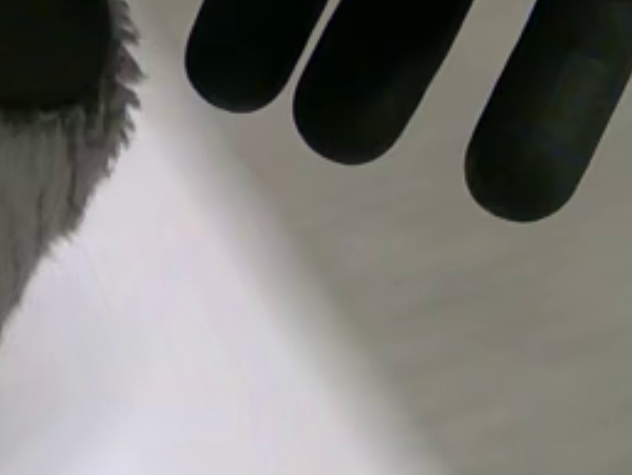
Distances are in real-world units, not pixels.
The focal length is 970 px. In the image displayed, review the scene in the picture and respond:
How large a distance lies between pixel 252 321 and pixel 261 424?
0.081m

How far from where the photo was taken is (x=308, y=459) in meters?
0.574

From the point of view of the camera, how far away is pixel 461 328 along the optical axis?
0.635m

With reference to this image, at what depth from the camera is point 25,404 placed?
0.388m

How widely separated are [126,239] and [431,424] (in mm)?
255

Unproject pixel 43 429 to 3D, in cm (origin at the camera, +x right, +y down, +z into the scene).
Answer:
(-11.1, 7.8, 39.0)

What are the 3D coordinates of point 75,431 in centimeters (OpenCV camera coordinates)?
(-10.2, 8.2, 40.6)

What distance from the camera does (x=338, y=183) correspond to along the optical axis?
629 mm

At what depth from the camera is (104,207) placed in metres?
0.522

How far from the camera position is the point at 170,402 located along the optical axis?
1.575ft

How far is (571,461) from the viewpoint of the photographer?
0.640m

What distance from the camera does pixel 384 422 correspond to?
0.666 metres

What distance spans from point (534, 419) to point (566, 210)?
5.46 inches

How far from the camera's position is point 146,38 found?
633mm

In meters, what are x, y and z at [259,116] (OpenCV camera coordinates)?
(-0.038, -0.079, 0.630)
